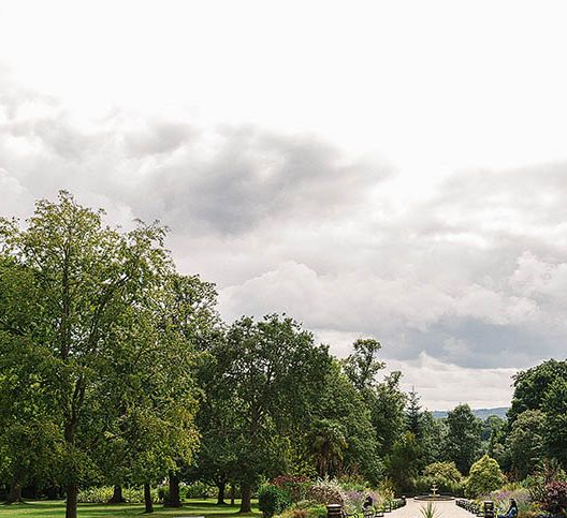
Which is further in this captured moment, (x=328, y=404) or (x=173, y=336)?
(x=328, y=404)

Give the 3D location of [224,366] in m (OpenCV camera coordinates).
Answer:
(-3.21, 5.90, 42.79)

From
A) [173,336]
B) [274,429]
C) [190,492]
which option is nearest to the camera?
[173,336]

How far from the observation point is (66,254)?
1239 inches

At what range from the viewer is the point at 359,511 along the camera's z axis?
35544 mm

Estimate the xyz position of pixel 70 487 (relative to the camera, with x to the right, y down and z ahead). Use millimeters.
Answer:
(-8374, 8992, 30902)

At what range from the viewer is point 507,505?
115 ft

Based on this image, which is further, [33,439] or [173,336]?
[173,336]

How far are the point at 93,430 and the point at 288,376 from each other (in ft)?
44.1

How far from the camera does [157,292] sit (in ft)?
111

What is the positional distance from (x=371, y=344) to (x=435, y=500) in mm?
15789

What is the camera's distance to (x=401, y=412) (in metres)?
74.6

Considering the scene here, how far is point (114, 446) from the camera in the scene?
30.9 m

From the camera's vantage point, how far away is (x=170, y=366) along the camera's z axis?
111ft

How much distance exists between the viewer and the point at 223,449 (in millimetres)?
41123

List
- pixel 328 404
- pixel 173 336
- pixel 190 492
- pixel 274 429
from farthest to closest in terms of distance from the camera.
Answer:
pixel 190 492
pixel 328 404
pixel 274 429
pixel 173 336

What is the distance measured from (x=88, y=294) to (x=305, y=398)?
15.6m

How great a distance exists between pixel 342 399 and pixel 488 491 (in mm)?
13224

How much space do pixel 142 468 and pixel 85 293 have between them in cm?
736

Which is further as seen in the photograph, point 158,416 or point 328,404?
point 328,404

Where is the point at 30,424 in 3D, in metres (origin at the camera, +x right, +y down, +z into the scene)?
(-9.48, 6.20, 29.47)

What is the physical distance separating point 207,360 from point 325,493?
33.0ft

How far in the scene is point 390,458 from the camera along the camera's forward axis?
72.0 metres
